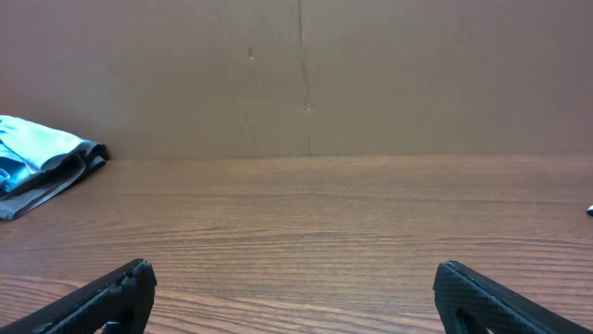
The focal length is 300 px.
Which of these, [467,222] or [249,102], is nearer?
[467,222]

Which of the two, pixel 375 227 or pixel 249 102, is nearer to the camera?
pixel 375 227

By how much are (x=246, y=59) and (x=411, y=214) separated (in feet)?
1.341

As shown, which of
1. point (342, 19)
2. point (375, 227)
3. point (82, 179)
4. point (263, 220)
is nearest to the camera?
point (375, 227)

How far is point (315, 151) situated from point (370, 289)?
1.200ft

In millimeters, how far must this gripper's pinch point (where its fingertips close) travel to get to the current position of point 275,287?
258

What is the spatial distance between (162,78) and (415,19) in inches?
19.77

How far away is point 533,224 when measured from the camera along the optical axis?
0.380 m

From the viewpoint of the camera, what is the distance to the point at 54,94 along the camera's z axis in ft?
2.290

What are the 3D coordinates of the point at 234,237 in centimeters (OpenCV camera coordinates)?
(-8.2, 10.1, 41.9)

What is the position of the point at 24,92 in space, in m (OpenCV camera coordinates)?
(-0.643, -0.175, 0.711)

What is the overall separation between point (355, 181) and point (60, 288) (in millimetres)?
446

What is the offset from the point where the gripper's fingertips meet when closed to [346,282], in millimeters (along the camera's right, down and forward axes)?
(58, 93, 234)

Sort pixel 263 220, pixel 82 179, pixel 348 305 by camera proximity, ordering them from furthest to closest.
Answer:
1. pixel 82 179
2. pixel 263 220
3. pixel 348 305

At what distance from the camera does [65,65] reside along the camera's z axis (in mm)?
657

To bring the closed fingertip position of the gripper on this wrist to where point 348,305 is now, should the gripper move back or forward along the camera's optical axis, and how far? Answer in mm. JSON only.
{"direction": "forward", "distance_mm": 206}

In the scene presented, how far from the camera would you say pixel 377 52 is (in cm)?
53.6

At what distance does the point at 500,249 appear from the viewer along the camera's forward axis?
0.347 m

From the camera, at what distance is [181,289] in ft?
1.125

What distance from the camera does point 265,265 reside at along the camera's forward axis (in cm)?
36.4

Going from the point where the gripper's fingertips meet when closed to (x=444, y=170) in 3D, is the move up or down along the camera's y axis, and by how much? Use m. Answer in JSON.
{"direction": "up", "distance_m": 0.027}

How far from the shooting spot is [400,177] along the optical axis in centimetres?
52.4

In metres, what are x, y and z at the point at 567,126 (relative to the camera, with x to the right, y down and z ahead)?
(0.487, -0.069, 0.529)

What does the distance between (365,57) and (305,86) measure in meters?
0.123

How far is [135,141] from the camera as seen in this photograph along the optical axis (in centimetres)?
71.9

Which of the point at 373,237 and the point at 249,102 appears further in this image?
the point at 249,102

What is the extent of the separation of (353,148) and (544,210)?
0.324 m
